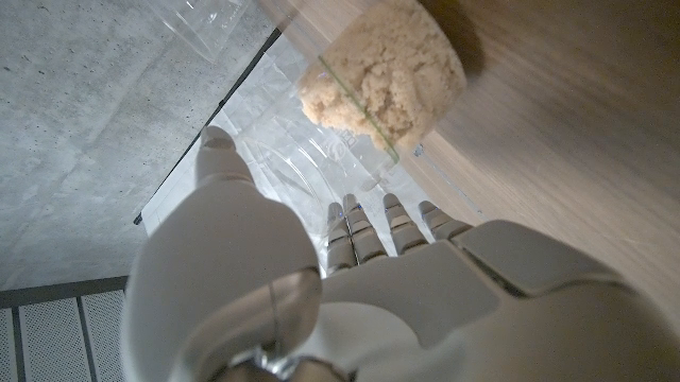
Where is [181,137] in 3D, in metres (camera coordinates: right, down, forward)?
(-0.658, -0.236, 1.012)

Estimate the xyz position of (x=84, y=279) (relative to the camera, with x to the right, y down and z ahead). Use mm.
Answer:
(-1326, 401, 1253)

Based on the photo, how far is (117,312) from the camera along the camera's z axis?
1280mm

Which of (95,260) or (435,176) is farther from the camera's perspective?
(95,260)

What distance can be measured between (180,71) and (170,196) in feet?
1.416

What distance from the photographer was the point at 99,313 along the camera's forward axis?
1.220m

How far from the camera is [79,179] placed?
34.76 inches

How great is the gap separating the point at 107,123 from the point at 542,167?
114.6 cm

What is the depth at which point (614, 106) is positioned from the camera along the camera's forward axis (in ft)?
0.242

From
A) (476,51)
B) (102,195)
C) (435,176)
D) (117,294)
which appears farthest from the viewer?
(117,294)

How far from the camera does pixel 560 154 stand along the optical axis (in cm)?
10.8

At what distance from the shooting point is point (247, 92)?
33.84 inches

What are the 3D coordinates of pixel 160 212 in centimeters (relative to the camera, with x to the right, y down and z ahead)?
(-69.3, 5.6, 94.2)

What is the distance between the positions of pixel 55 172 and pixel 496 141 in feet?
4.154

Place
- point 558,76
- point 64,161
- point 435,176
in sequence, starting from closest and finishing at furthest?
point 558,76, point 435,176, point 64,161

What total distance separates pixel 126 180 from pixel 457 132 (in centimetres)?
127.3

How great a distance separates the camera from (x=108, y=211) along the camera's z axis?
3.467ft

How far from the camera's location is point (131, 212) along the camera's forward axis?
1133 millimetres

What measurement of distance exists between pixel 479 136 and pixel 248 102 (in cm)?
85.0

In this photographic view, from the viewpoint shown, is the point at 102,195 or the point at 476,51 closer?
the point at 476,51

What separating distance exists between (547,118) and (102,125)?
115.0 cm

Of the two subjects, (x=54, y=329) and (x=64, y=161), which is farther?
(x=54, y=329)

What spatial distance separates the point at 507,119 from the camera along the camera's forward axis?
0.401 feet
